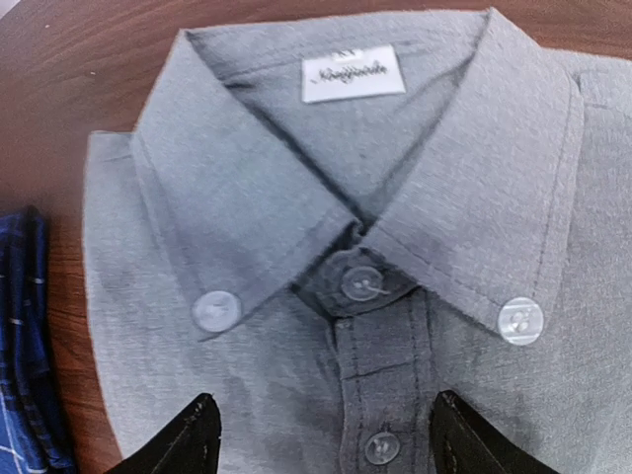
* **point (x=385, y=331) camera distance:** 9.8 cm
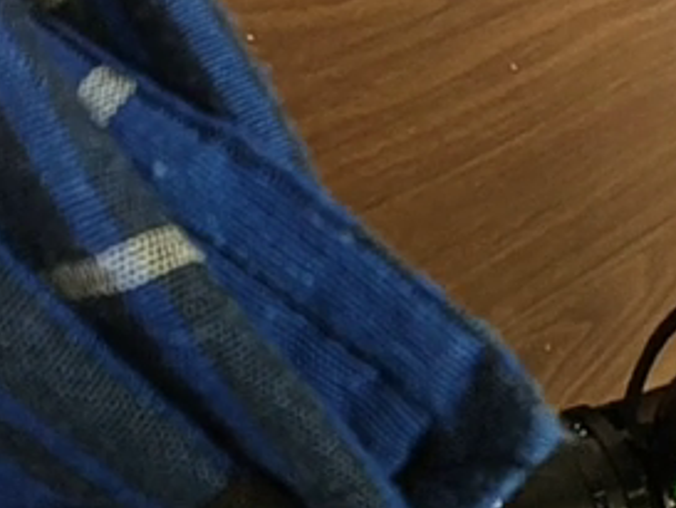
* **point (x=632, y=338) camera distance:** 41.0 cm
